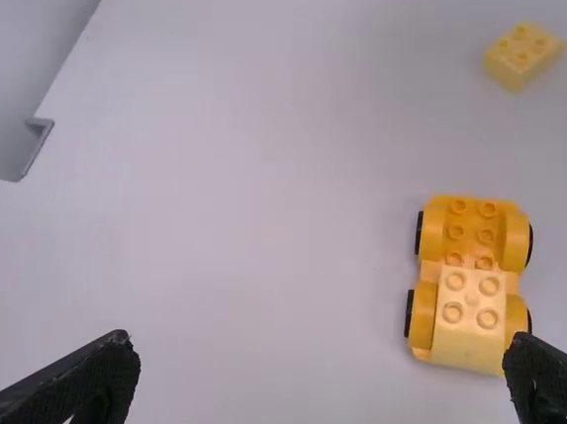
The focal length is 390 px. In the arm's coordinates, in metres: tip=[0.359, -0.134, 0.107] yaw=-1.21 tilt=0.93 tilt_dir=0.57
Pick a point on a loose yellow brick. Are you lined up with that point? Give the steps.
Loose yellow brick: at (524, 54)
Going straight down, the gripper lands at: (386, 377)
Gap right in the picture ≈ 0.111 m
Gap up in the picture ≈ 0.194 m
Picture right, in the arm's axes = (cos(yaw), sin(yaw)) = (cos(-1.21), sin(-1.21)) = (0.353, -0.936)
Picture up, in the arm's axes = (-sin(yaw), cos(yaw)) = (0.936, 0.353)
Move = gap right * picture right + gap up * picture up = 0.111 * (0.353, -0.936) + 0.194 * (0.936, 0.353) = (0.221, -0.035) m
Goal = tip + move = (0.359, -0.134) + (0.221, -0.035) = (0.580, -0.169) m
Distance to move = sqrt(0.221^2 + (-0.035)^2) = 0.224 m
Lined up (within 0.02 m)? 0.224 >= 0.02, so no
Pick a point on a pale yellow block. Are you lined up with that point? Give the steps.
Pale yellow block: at (469, 314)
Going straight down, the gripper lands at: (386, 377)
Gap right in the picture ≈ 0.046 m
Gap up in the picture ≈ 0.026 m
Picture right, in the arm's axes = (cos(yaw), sin(yaw)) = (cos(-1.21), sin(-1.21)) = (0.353, -0.936)
Picture up, in the arm's axes = (-sin(yaw), cos(yaw)) = (0.936, 0.353)
Move = gap right * picture right + gap up * picture up = 0.046 * (0.353, -0.936) + 0.026 * (0.936, 0.353) = (0.041, -0.034) m
Goal = tip + move = (0.359, -0.134) + (0.041, -0.034) = (0.400, -0.168) m
Distance to move = sqrt(0.041^2 + (-0.034)^2) = 0.053 m
Lined up (within 0.02 m)? 0.053 >= 0.02, so no
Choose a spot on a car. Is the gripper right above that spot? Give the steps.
Car: at (469, 285)
Going straight down, the gripper lands at: (386, 377)
Gap right in the picture ≈ 0.048 m
Gap up in the picture ≈ 0.041 m
Picture right, in the arm's axes = (cos(yaw), sin(yaw)) = (cos(-1.21), sin(-1.21)) = (0.353, -0.936)
Picture up, in the arm's axes = (-sin(yaw), cos(yaw)) = (0.936, 0.353)
Move = gap right * picture right + gap up * picture up = 0.048 * (0.353, -0.936) + 0.041 * (0.936, 0.353) = (0.055, -0.030) m
Goal = tip + move = (0.359, -0.134) + (0.055, -0.030) = (0.414, -0.164) m
Distance to move = sqrt(0.055^2 + (-0.030)^2) = 0.063 m
Lined up (within 0.02 m)? 0.063 >= 0.02, so no
